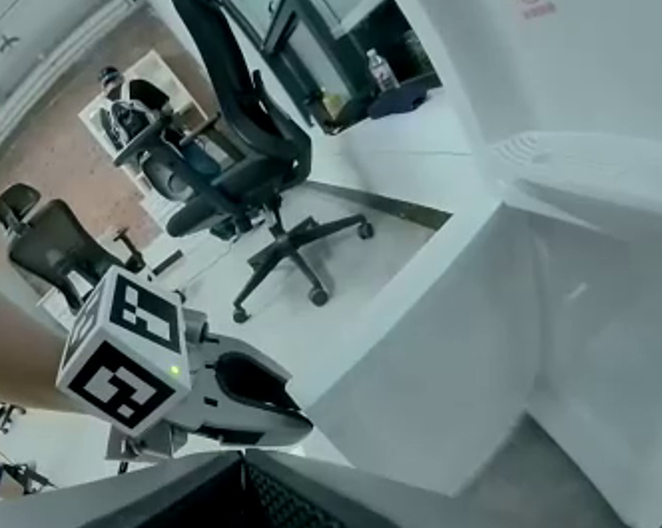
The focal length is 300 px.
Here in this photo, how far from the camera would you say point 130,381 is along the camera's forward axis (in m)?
0.134

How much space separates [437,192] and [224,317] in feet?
3.241

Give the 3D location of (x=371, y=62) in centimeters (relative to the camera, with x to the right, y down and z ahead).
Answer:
(19.4, -79.8, 115.0)

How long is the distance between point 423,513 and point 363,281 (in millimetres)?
975

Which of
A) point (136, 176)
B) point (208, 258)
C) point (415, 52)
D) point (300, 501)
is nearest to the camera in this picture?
point (300, 501)

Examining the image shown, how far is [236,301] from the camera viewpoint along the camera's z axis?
3.814 feet

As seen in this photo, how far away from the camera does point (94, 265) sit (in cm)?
133.9

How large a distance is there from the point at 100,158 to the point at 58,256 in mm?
1981

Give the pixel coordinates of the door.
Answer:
(435, 357)

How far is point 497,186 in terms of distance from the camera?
0.282m

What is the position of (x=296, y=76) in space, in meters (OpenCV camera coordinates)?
(-0.189, -1.346, 2.042)

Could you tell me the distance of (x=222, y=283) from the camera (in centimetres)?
163.6

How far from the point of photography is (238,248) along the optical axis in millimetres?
2045

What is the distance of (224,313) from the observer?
1.323 metres

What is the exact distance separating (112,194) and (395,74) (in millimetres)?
2978

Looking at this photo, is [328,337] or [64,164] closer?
[328,337]

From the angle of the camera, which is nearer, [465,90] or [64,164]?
[465,90]

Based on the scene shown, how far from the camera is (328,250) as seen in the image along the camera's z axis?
4.387 feet
